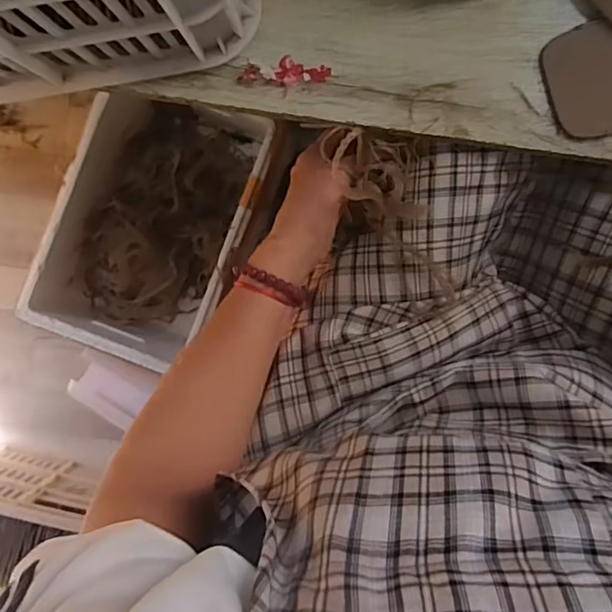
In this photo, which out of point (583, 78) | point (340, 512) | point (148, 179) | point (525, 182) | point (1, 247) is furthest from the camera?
point (1, 247)

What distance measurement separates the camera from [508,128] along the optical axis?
0.382 meters

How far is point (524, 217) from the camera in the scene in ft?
1.565

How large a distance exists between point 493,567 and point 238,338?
243 mm

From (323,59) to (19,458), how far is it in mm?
906

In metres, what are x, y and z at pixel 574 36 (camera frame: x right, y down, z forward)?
(0.203, -0.205, 0.368)

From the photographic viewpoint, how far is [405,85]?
1.271ft

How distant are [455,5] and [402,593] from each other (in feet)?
1.268

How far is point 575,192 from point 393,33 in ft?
0.685

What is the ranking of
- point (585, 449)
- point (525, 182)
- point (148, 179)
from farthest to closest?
1. point (148, 179)
2. point (525, 182)
3. point (585, 449)

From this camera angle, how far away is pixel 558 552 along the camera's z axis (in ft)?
0.698

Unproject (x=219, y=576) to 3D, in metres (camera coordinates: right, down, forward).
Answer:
(-0.032, 0.105, 0.225)

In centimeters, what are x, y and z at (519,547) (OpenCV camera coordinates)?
(8.8, 9.8, 21.8)

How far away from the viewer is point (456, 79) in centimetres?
38.3

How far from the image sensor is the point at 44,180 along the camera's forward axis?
999 millimetres

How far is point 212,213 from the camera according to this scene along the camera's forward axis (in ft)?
2.759

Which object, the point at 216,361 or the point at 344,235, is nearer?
the point at 216,361

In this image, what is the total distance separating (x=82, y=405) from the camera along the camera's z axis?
1002mm

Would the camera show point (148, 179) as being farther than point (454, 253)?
Yes

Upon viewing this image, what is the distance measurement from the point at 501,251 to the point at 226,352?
0.909ft

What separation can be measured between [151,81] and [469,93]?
0.780 feet

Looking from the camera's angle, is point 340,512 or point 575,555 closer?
point 575,555

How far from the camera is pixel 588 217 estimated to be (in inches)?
16.76
